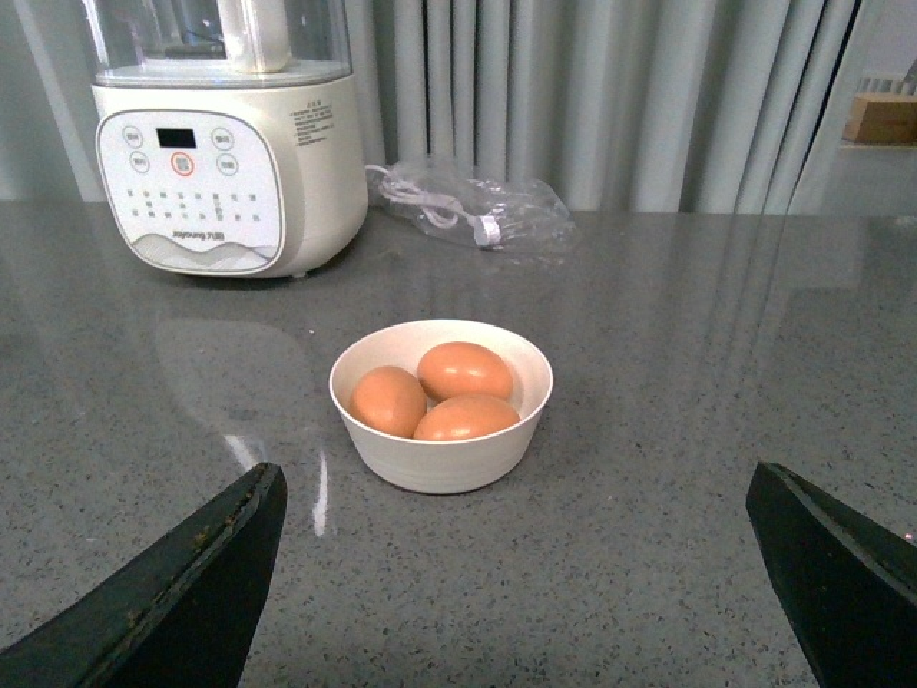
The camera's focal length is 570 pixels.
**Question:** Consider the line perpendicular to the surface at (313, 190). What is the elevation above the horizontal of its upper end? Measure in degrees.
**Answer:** around 2°

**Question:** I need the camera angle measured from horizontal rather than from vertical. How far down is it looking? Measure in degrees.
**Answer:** around 30°

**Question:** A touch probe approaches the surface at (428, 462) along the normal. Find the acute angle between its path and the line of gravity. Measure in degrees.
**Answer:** around 76°

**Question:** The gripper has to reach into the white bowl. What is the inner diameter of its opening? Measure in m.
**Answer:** around 0.11 metres

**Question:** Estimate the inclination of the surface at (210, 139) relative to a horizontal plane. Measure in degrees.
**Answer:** around 90°

